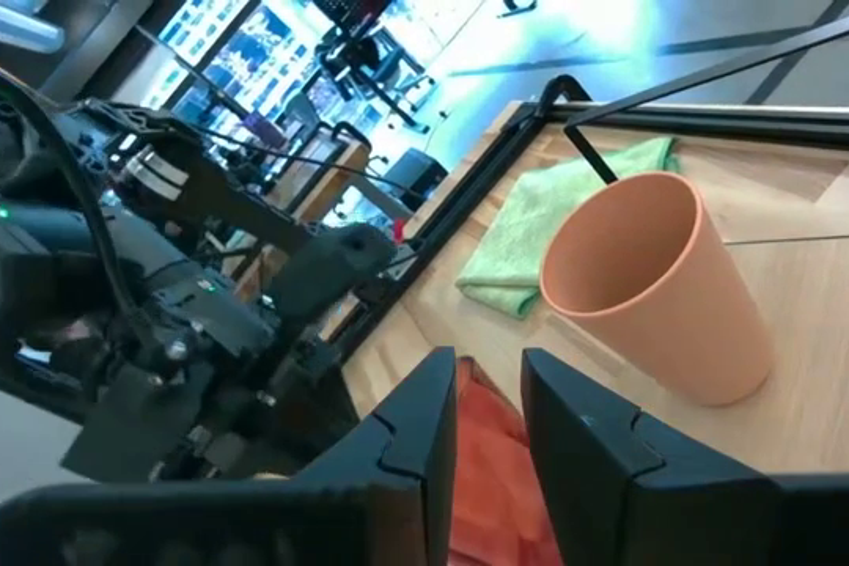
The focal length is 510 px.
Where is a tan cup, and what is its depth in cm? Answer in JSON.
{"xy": [659, 291], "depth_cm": 21.0}
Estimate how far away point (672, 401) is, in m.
0.311
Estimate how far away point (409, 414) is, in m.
0.074
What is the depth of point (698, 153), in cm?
49.7
